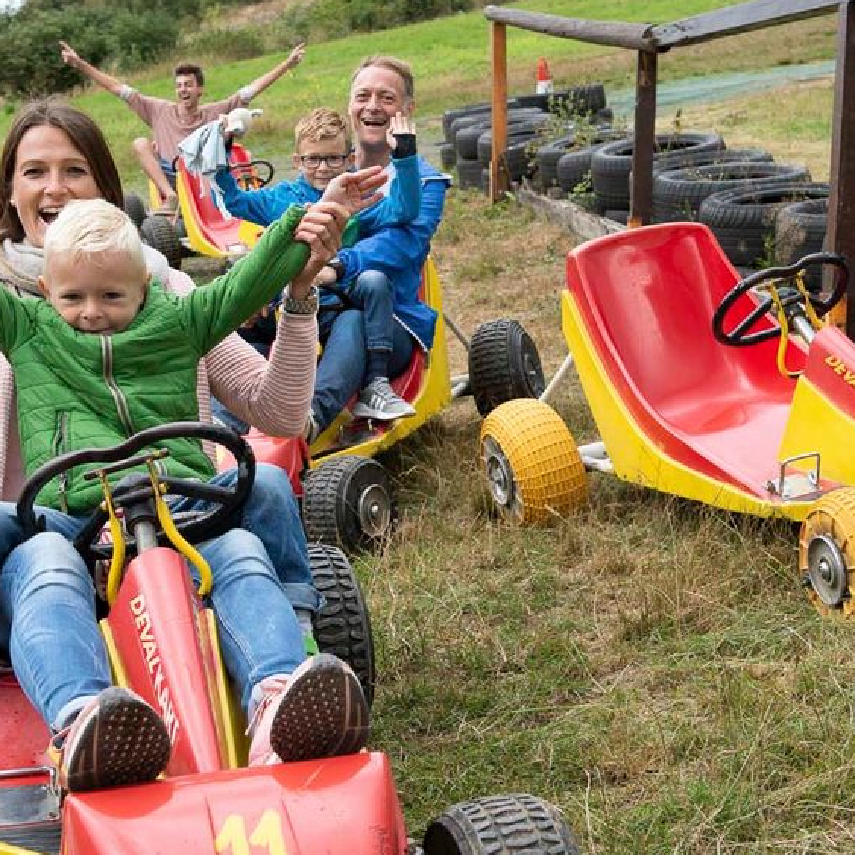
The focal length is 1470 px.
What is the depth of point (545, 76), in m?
13.51
